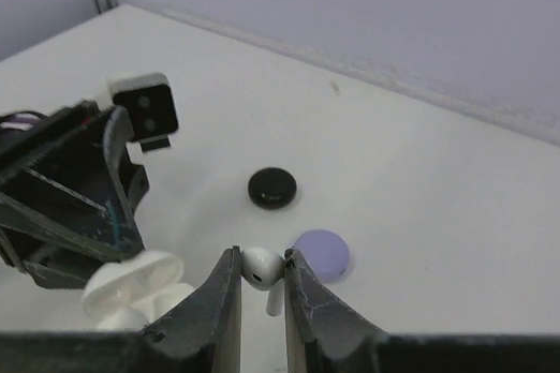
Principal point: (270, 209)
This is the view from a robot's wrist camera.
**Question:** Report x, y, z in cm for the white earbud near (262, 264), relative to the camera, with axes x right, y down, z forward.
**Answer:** (-0.2, 1.7, 13.2)

